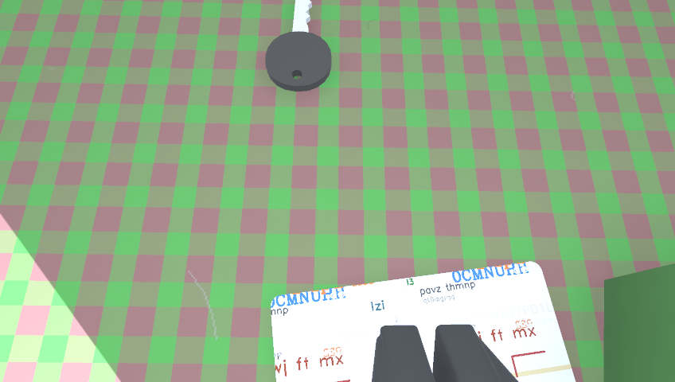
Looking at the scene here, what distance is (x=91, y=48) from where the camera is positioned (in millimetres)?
159

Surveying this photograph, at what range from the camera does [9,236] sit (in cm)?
13.3

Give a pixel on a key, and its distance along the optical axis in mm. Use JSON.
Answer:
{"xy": [298, 55], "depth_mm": 155}

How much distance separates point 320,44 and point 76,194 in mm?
100

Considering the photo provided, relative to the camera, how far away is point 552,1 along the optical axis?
6.75 inches

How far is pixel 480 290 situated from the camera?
0.424 feet

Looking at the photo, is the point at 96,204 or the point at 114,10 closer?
the point at 96,204

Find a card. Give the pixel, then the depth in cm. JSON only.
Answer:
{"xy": [474, 297], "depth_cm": 12.8}

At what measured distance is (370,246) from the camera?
134 mm

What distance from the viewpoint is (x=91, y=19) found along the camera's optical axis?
0.538 ft

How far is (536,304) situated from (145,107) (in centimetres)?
14.8

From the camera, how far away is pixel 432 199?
0.140 meters

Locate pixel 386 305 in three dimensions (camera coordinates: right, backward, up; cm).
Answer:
(1.5, -12.7, -3.5)

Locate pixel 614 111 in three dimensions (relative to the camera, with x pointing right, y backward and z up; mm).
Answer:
(103, -154, 29)

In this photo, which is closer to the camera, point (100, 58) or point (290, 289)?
point (290, 289)

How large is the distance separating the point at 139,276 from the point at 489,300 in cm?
10.9

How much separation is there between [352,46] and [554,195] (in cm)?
9.2

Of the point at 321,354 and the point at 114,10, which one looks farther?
the point at 114,10

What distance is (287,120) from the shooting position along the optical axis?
15.0 centimetres
